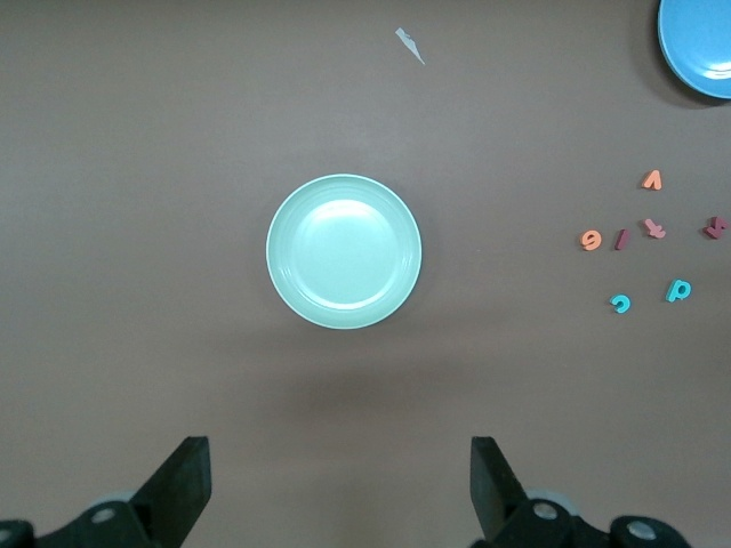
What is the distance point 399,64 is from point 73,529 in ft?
1.881

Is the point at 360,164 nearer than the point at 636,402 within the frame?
Yes

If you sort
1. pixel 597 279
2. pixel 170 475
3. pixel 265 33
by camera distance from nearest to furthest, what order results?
pixel 170 475
pixel 265 33
pixel 597 279

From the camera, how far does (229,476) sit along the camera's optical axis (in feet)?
2.047

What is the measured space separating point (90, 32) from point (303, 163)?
30.7 centimetres

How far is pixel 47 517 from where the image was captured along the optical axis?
0.628 meters

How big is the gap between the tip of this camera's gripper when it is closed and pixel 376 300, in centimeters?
42.1

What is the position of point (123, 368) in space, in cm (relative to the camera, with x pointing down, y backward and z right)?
(12.2, -60.2, -33.6)

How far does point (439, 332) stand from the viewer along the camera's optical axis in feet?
1.976

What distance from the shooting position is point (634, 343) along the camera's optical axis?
1.995 ft

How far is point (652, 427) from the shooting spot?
624mm

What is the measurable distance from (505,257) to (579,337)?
6.07 inches

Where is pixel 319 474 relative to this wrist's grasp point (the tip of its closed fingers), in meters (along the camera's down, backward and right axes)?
(0.215, -0.461, -0.060)

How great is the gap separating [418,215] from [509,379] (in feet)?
0.854

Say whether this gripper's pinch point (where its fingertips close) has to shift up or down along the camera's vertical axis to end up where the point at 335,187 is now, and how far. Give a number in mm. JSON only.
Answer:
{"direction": "up", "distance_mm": 179}

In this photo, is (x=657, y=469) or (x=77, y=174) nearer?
(x=77, y=174)

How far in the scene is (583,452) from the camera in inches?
24.67

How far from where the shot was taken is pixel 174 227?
0.579 m

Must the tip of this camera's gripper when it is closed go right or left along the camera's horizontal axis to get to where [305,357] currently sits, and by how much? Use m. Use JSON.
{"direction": "left", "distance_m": 0.076}

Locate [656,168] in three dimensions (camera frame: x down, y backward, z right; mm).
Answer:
(-146, -579, 379)

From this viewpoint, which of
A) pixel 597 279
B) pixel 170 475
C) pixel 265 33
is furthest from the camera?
pixel 597 279

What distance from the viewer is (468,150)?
1.878 ft

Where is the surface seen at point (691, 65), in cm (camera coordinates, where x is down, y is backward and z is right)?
(-27.1, -55.7, 40.9)

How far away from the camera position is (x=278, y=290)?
1.867 ft

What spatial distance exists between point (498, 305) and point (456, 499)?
0.288 meters

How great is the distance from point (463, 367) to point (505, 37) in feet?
1.420

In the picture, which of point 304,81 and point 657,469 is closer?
point 304,81
